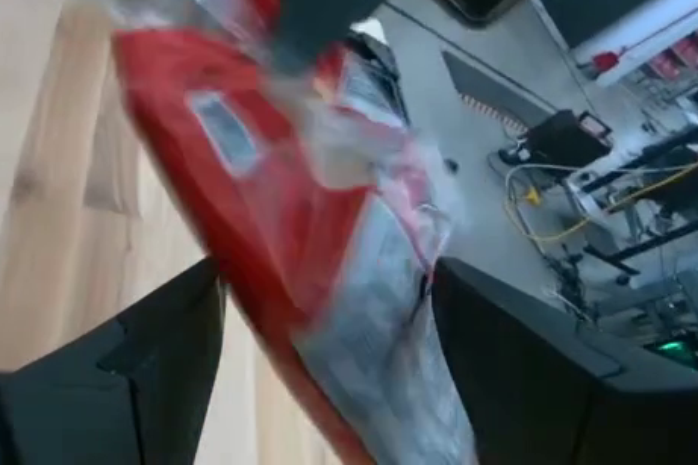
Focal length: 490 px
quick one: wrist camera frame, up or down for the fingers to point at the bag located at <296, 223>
up
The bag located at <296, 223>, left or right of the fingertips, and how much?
left 0.3 inches
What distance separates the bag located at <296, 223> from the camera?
approx. 3.9 inches
